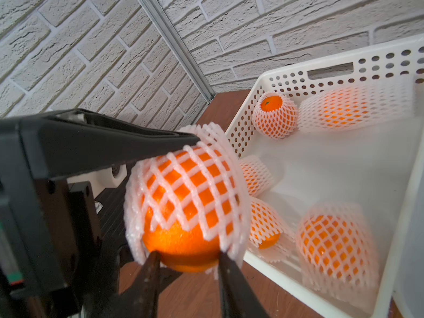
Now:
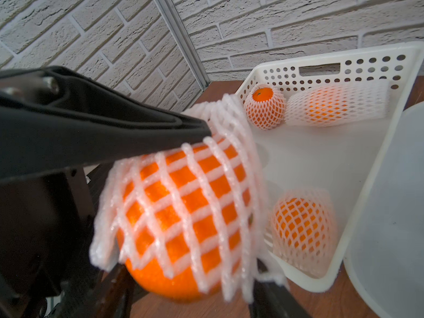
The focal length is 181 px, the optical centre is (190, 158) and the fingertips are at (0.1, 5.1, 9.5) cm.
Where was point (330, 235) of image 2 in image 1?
[369, 259]
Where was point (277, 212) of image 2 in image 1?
[302, 233]
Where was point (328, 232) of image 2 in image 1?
[367, 257]
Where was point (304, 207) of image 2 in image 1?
[333, 227]
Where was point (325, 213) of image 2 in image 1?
[360, 232]
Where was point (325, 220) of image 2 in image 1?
[360, 241]
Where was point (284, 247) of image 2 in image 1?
[316, 274]
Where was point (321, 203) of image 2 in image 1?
[353, 222]
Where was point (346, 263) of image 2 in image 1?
[396, 299]
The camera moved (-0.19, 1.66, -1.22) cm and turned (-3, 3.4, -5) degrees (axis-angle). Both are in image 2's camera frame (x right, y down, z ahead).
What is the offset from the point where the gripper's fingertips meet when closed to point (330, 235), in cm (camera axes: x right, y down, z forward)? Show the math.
Match in image 1: (369, 259)
Lens distortion: small
With the camera's turn undone = (369, 259) rotated by (3, -3.4, 5) degrees = (336, 256)
Shift in y = 256 - 235 = 21 px
Pixels from centre = 256 - 158 = 98 px
Depth = (focal length × move down - pixels from centre × move ahead) / shift = (181 × 1.66 - 98 × (-1.22)) / 21 = (300.46 - (-119.56)) / 21 = 420.02 / 21 = 20.0 cm
Right of the camera ≈ 15.4 cm
Down from the camera ≈ 7.9 cm
From the fingertips = (right, down, depth) - fingertips = (15.4, 7.9, 20.0) - (0.1, 5.1, 9.5) = (15.3, 2.8, 10.5) cm
Between the fingers? no
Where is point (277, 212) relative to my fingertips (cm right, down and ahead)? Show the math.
Match in image 1: (302, 233)
Lens distortion: small
With the camera's turn undone = (302, 233) rotated by (3, -3.4, 5) degrees = (279, 228)
Shift in y = 228 - 212 = 16 px
Pixels from centre = 228 - 158 = 70 px
Depth = (focal length × move down - pixels from centre × move ahead) / shift = (181 × 1.66 - 70 × (-1.22)) / 16 = (300.46 - (-85.4)) / 16 = 385.86 / 16 = 24.1 cm
Right of the camera ≈ 11.6 cm
Down from the camera ≈ 6.7 cm
From the fingertips = (right, down, depth) - fingertips = (11.6, 6.7, 24.1) - (0.1, 5.1, 9.5) = (11.5, 1.6, 14.6) cm
Between the fingers? no
